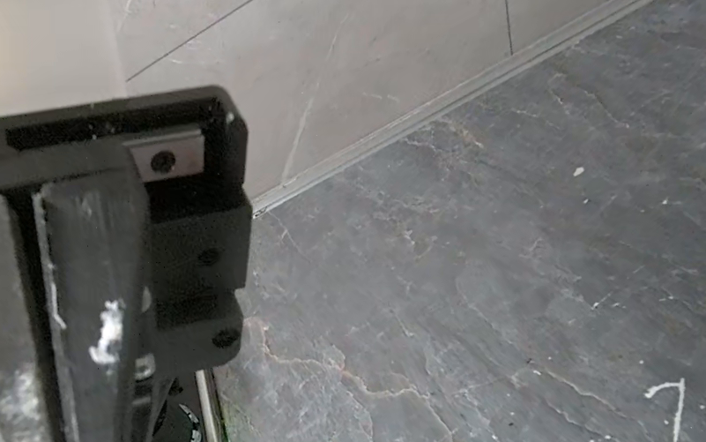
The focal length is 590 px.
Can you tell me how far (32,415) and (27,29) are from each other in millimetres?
64

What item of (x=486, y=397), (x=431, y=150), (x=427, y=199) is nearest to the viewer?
(x=486, y=397)

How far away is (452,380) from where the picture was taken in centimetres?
51.2

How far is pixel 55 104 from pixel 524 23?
0.741 m

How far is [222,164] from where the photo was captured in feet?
0.452

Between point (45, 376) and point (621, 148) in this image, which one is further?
point (621, 148)

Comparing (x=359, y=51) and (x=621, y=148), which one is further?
(x=359, y=51)

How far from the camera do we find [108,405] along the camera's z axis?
0.285 feet

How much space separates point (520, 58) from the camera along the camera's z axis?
0.735 meters

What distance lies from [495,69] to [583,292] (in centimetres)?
29.1

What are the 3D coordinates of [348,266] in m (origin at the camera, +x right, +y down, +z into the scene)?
(-0.010, 0.045, 0.619)

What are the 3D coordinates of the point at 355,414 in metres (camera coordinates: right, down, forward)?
(0.000, 0.157, 0.514)

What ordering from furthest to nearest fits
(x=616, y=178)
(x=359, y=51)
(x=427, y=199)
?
1. (x=359, y=51)
2. (x=427, y=199)
3. (x=616, y=178)

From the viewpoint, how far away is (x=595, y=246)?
55.9cm

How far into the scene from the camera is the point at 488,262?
1.894 feet

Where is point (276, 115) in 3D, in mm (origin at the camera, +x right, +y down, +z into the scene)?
(-99, -117, 738)

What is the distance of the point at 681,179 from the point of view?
1.901ft

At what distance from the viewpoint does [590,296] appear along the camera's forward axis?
530 millimetres

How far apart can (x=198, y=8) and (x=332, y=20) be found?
14.9cm

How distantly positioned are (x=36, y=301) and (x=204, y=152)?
0.054 meters

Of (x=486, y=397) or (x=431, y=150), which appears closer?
(x=486, y=397)

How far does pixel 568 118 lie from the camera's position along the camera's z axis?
0.659m

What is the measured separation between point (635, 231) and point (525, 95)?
7.65 inches
